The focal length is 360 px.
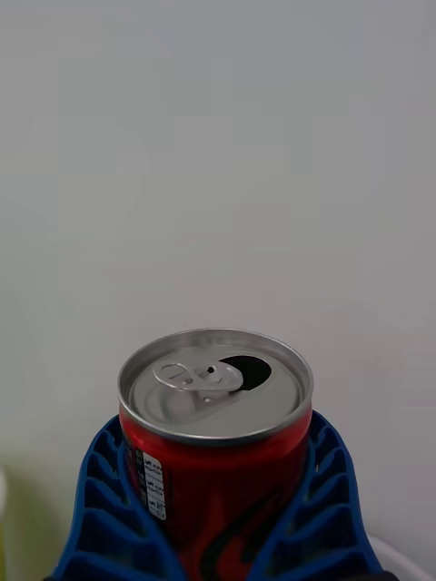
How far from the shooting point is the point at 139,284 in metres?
0.226

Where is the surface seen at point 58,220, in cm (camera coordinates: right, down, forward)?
(-10.5, -4.8, 23.6)

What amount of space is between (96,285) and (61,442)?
13.5 cm

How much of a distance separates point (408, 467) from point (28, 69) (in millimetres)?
332

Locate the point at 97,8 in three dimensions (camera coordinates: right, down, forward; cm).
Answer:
(-6.8, -16.3, 20.3)

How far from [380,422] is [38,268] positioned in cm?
23.9

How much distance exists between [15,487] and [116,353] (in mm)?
168

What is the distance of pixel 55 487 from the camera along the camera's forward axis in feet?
0.951

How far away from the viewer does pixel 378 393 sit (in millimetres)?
198

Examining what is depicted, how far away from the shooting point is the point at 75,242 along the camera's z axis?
0.771 feet

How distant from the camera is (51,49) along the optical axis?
8.48 inches

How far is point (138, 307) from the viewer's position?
22.8 centimetres

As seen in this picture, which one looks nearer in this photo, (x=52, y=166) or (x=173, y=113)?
(x=173, y=113)

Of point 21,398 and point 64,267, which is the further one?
point 21,398

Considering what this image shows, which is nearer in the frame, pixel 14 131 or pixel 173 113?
pixel 173 113

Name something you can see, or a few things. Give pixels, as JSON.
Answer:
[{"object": "can", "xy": [213, 428]}]

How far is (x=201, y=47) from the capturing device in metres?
0.194

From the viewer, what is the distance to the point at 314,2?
0.175 m
